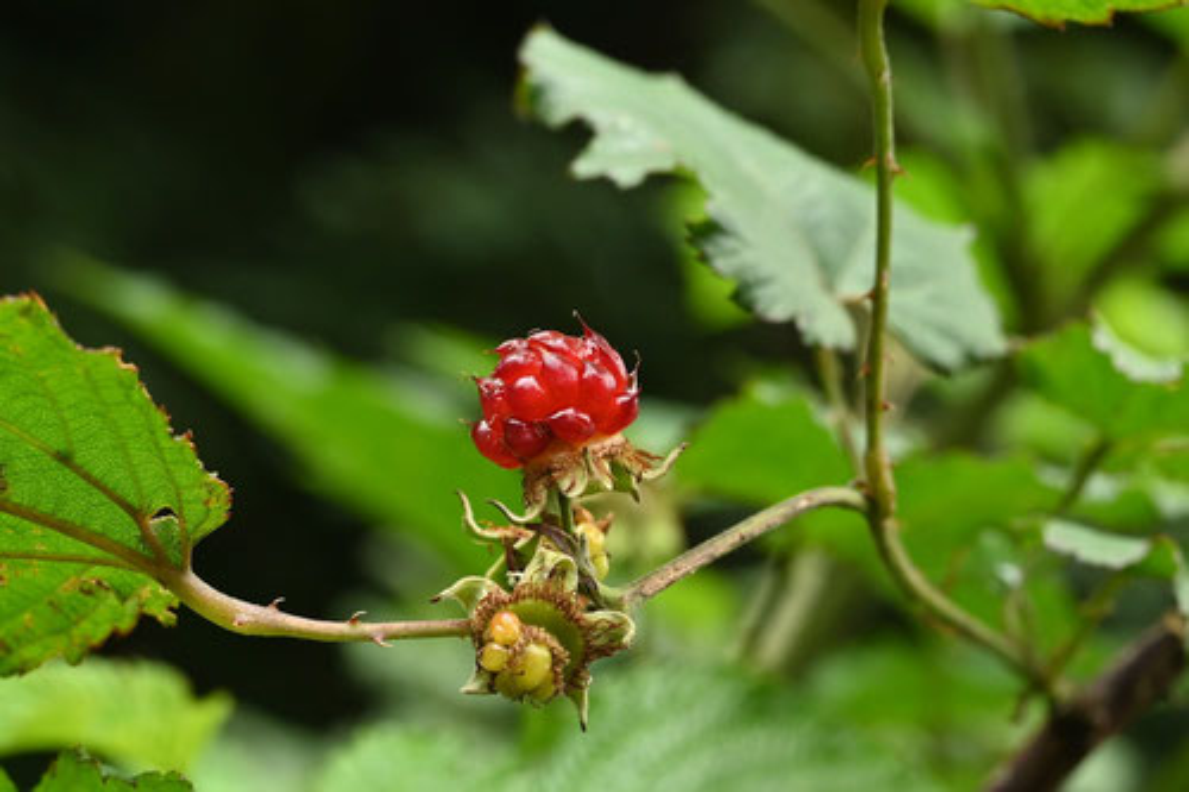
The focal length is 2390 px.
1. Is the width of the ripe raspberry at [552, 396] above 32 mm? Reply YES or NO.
NO.
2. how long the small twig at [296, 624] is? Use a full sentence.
The estimated length of the small twig at [296, 624] is 24 mm.
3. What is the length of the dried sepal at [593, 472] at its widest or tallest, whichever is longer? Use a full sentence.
In the real world, the longest dimension of the dried sepal at [593, 472] is about 13 mm.
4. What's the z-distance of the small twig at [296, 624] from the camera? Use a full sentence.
The small twig at [296, 624] appears at a camera distance of 178 mm.
